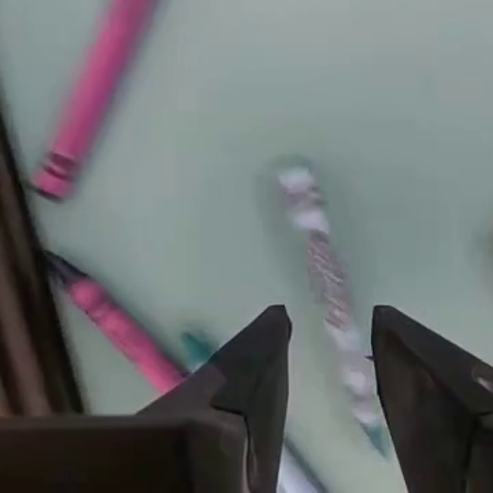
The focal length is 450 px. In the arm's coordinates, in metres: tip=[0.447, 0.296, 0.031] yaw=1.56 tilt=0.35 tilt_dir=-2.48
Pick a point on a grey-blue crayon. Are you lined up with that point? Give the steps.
Grey-blue crayon: pixel (325, 280)
Where the gripper would land: (336, 317)
Gap right in the image ≈ -0.003 m
Gap up in the image ≈ 0.010 m
Image right, in the arm's axes = (cos(yaw), sin(yaw)) = (cos(1.56), sin(1.56)) = (0.011, 1.000)
Image up, in the arm's axes = (-sin(yaw), cos(yaw)) = (-1.000, 0.011)
Move = gap right * image right + gap up * image up = -0.003 * (0.011, 1.000) + 0.010 * (-1.000, 0.011) = (-0.010, -0.003) m
Target = tip + move = (0.447, 0.296) + (-0.010, -0.003) = (0.437, 0.293) m
Length of the move = sqrt((-0.010)^2 + (-0.003)^2) = 0.010 m
Lined up (within 0.02 m)? 0.010 < 0.02, so yes
